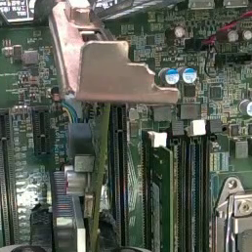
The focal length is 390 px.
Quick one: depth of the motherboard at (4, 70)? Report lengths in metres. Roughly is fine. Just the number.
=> 0.19
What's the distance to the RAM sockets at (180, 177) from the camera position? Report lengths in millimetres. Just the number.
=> 228
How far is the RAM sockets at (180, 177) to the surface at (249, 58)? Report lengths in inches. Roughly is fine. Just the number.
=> 3
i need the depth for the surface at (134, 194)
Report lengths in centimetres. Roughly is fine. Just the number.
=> 22
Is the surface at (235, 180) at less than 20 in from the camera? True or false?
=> True.
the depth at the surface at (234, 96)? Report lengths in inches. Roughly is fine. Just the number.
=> 9
